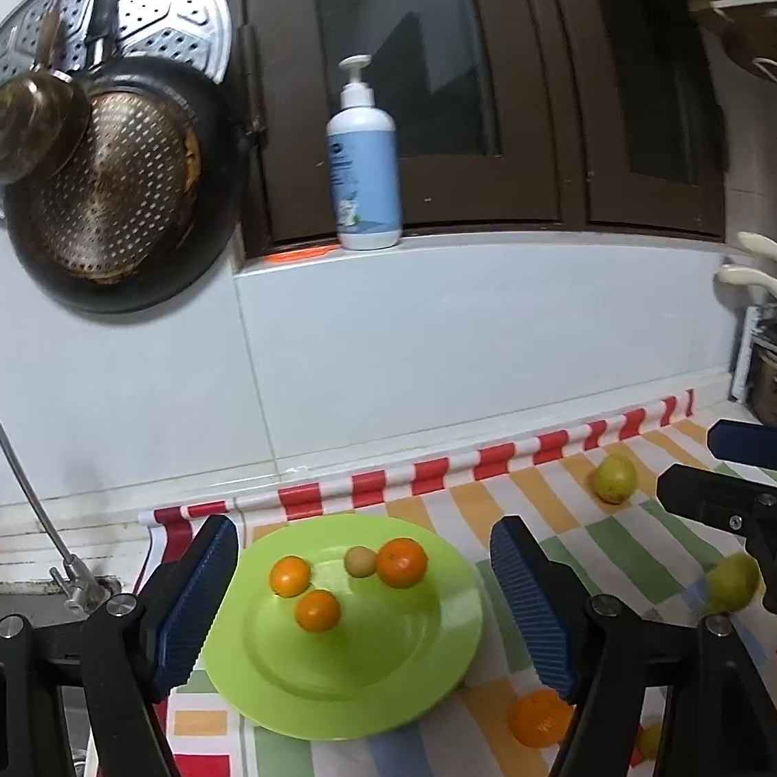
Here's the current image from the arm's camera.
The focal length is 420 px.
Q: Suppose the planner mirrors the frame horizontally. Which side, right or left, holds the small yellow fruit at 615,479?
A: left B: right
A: A
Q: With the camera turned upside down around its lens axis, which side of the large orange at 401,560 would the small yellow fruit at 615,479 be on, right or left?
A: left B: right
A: A
